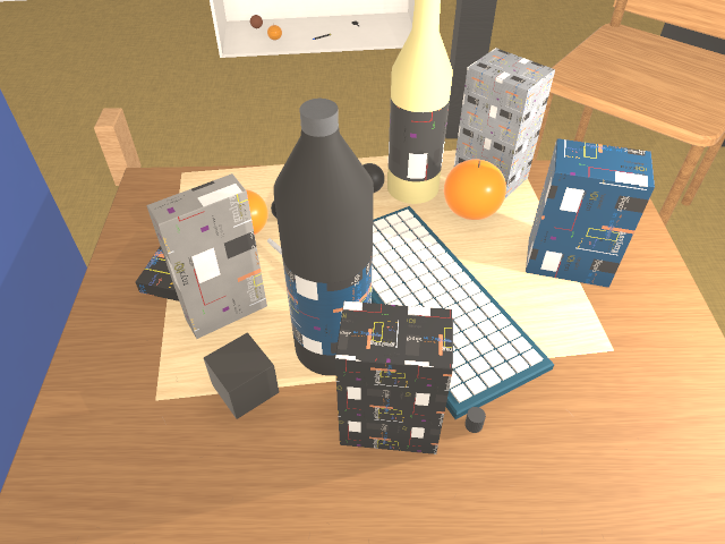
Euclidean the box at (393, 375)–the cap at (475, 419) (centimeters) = 14.6
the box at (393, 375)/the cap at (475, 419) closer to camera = box
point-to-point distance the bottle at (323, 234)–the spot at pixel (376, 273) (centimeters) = 24.9
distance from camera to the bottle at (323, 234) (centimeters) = 51.3
